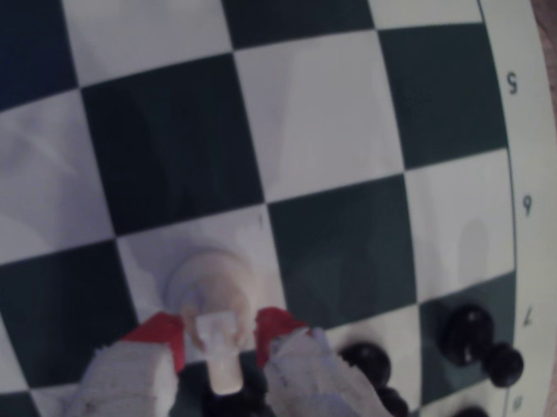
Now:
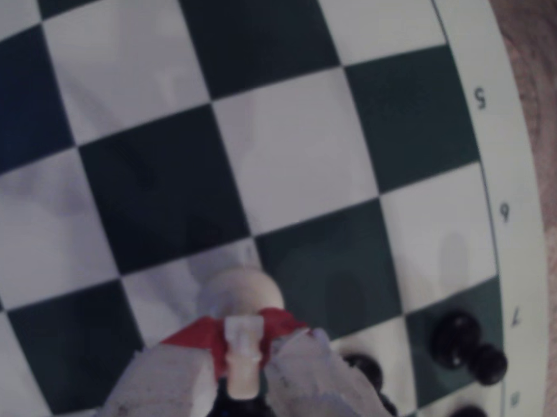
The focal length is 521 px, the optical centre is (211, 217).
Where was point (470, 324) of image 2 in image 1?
[484, 320]
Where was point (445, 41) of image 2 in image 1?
[481, 20]
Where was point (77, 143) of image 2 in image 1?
[81, 84]
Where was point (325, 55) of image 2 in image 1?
[359, 16]
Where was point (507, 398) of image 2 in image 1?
[510, 401]
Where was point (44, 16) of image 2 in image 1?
out of view
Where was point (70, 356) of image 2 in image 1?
[53, 323]
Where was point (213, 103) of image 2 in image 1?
[235, 53]
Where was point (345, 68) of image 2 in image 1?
[378, 32]
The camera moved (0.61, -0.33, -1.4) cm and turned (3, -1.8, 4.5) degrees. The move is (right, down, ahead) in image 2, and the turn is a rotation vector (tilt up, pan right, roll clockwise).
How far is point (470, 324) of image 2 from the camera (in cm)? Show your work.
In image 1: (484, 320)
Lens distortion: too large to triangulate
Depth ≈ 13.9 cm
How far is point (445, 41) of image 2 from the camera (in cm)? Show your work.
In image 1: (481, 20)
Lens distortion: too large to triangulate
Depth ≈ 13.3 cm
